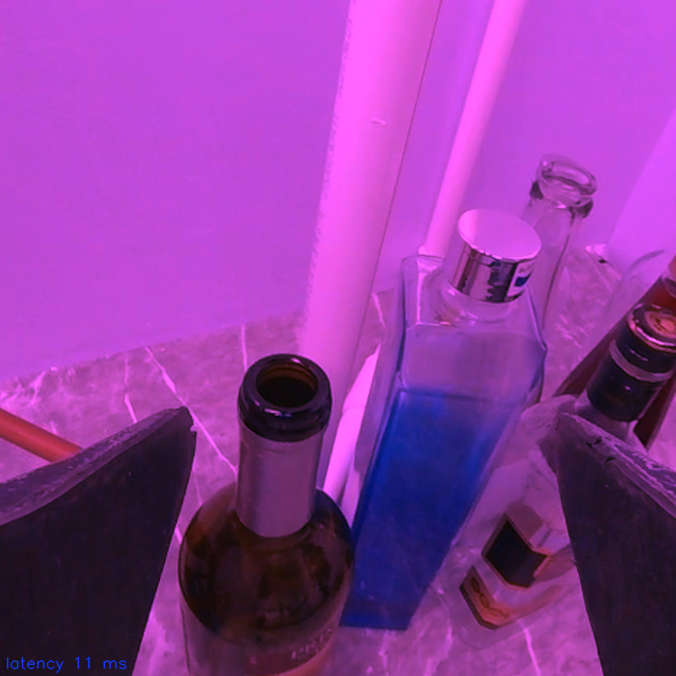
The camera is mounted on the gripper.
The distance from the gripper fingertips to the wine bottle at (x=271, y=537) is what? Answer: around 102 millimetres
